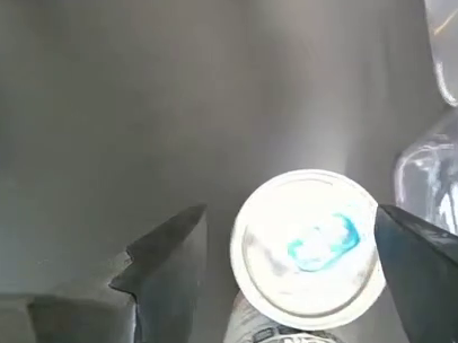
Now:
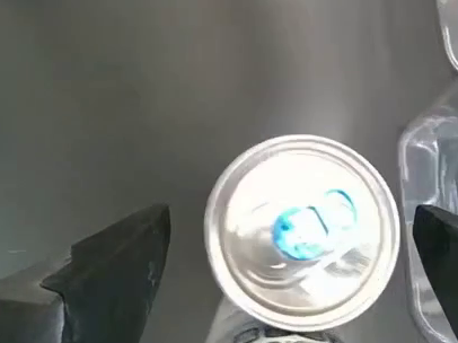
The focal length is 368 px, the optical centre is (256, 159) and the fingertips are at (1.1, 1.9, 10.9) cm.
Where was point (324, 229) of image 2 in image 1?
[327, 246]
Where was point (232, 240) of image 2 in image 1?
[253, 253]
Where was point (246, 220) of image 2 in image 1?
[265, 238]
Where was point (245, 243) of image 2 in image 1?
[264, 255]
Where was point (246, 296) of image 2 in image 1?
[264, 300]
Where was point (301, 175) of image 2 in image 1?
[306, 202]
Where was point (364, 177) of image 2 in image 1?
[362, 204]
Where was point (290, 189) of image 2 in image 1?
[300, 211]
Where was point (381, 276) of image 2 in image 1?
[376, 285]
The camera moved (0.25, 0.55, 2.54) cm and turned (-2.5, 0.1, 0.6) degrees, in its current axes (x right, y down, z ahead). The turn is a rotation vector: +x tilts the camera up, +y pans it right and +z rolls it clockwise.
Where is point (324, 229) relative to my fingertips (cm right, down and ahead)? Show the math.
In image 1: (327, 246)
Lens distortion: small
Without the rotation = (327, 246) rotated by (2.5, -0.1, -0.6) degrees = (326, 228)
Disparity in x = 326 − 324 = 2 px, too small to triangulate
Depth by eye ≈ 9.2 cm
Right of the camera = (x − centre x) × depth ÷ focal length = (324 − 256) × 9.2 ÷ 368 = 1.7 cm
Down from the camera = (y − centre y) × depth ÷ focal length = (229 − 159) × 9.2 ÷ 368 = 1.8 cm
From the fingertips = (right, down, depth) − fingertips = (1.7, 1.8, 9.2) − (1.1, 1.9, 10.9) = (0.6, -0.1, -1.7) cm
Is that point where the fingertips would close? yes
